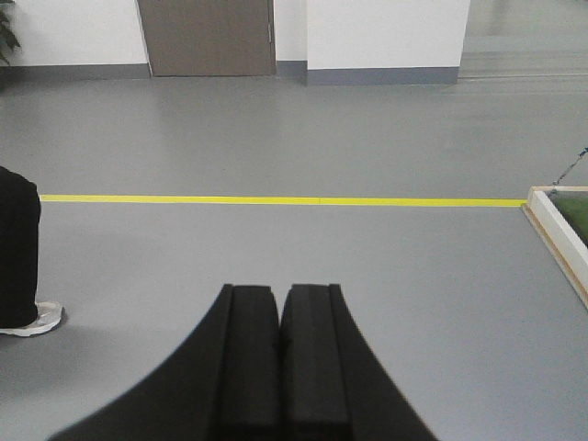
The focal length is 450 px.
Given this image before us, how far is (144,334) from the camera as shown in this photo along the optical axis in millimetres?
1251

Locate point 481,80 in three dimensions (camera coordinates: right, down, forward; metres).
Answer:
(1.260, -0.753, 2.903)

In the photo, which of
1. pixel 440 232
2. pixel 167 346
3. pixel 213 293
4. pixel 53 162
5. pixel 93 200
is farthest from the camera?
pixel 53 162

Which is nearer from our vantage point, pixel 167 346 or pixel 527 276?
pixel 167 346

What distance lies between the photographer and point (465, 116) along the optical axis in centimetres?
243.2

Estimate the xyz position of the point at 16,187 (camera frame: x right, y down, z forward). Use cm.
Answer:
(-59.9, -2.5, 102.8)

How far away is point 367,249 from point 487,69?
79.75 inches

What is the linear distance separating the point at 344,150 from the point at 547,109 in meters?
1.172

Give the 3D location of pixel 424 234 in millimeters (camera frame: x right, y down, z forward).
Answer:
(485, 123, 1568)

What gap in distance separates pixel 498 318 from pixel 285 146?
1.279 meters

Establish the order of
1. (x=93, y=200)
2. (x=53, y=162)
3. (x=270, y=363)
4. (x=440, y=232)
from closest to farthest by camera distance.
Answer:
(x=270, y=363) < (x=440, y=232) < (x=93, y=200) < (x=53, y=162)

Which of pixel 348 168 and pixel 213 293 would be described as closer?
pixel 213 293

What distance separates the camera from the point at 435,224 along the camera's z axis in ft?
5.309

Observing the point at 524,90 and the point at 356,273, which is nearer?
the point at 356,273

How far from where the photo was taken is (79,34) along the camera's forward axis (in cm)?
317.6

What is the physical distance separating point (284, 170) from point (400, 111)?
894 millimetres

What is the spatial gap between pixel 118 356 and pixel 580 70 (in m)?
3.122

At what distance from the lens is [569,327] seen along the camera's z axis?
1.202 m

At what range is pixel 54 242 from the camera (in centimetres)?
164.3

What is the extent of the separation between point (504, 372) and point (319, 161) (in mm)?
1204

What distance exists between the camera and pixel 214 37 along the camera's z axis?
312.3cm

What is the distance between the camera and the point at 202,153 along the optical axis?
220.1 cm

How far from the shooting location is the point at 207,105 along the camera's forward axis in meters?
2.773
